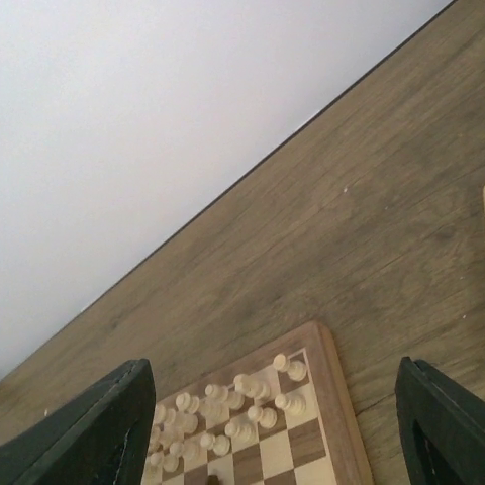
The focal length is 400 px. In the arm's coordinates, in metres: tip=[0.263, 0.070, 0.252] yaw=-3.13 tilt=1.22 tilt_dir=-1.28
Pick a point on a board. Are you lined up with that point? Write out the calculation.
Board: at (315, 447)
Going straight down, the gripper lands: right of the picture
Offset right in the picture: about -0.122 m
Offset up in the picture: about 0.037 m
Picture right, in the arm's axes = (cos(yaw), sin(yaw)) = (cos(-3.13), sin(-3.13)) = (-1.000, -0.012)
Picture up, in the arm's axes = (-sin(yaw), cos(yaw)) = (0.012, -1.000)
Move = offset right * picture right + offset up * picture up = -0.122 * (-1.000, -0.012) + 0.037 * (0.012, -1.000) = (0.122, -0.036) m
New position = tip + move = (0.263, 0.070) + (0.122, -0.036) = (0.385, 0.034) m
Distance to move = sqrt(0.122^2 + (-0.036)^2) = 0.127 m
Lined up (within 0.02 m)? 0.127 >= 0.02, so no
